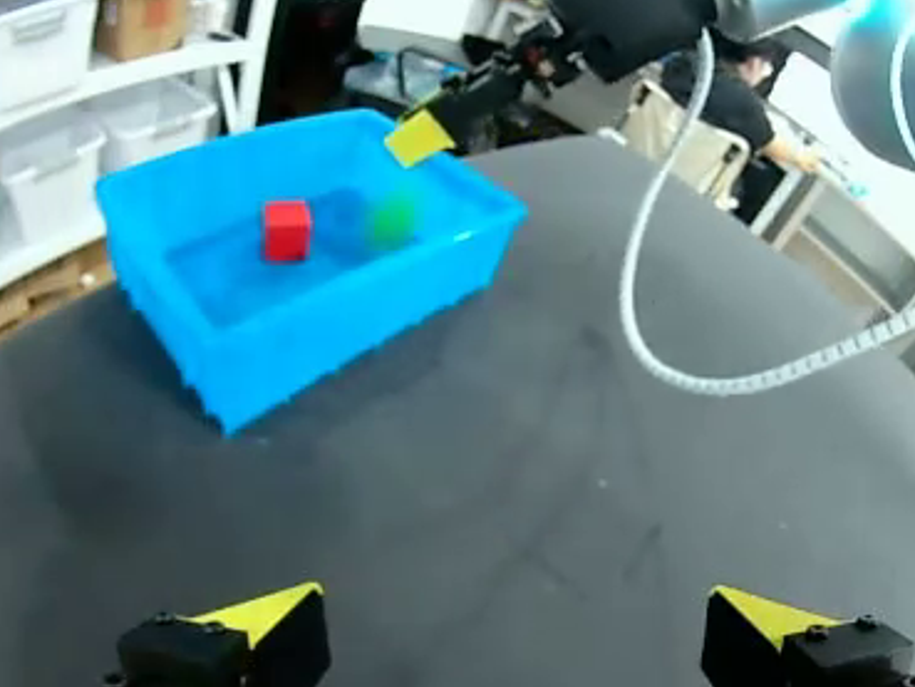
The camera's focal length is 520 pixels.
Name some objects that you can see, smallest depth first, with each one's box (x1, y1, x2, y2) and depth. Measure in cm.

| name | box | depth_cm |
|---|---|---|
| blue plastic bin | [97, 112, 526, 434] | 18.9 |
| red cube | [263, 201, 312, 263] | 29.6 |
| green object | [367, 193, 417, 250] | 37.9 |
| clear plastic storage box | [89, 79, 216, 174] | 101.7 |

